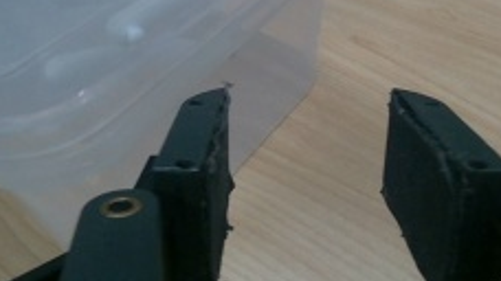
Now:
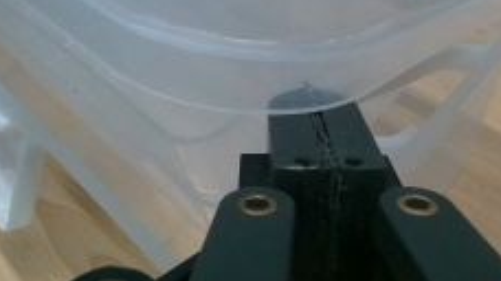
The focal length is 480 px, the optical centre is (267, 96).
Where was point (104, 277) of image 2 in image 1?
on the gripper
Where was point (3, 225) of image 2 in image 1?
out of view
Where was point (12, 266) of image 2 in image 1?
out of view
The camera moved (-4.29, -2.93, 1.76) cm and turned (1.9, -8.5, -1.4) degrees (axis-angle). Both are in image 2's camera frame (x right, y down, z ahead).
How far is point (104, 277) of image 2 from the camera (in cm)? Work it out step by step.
Match in image 1: it moves with the camera, so can't triangulate
Depth by eye ≈ 6.0 cm
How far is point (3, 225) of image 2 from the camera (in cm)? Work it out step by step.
Match in image 1: out of view, so can't triangulate
Depth by eye ≈ 20.7 cm
